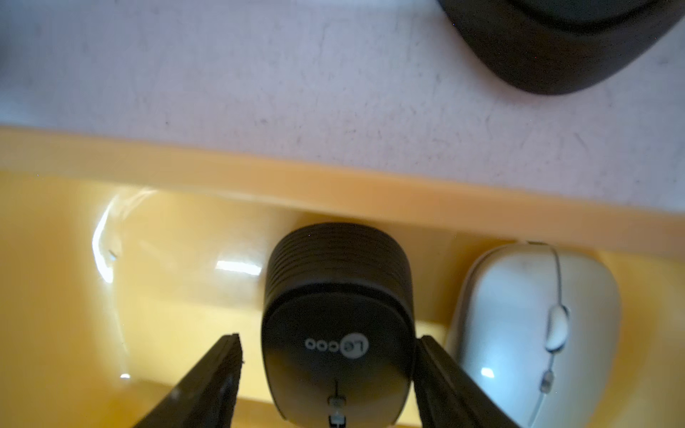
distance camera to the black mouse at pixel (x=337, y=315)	3 inches
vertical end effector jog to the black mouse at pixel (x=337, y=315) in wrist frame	1 inch up
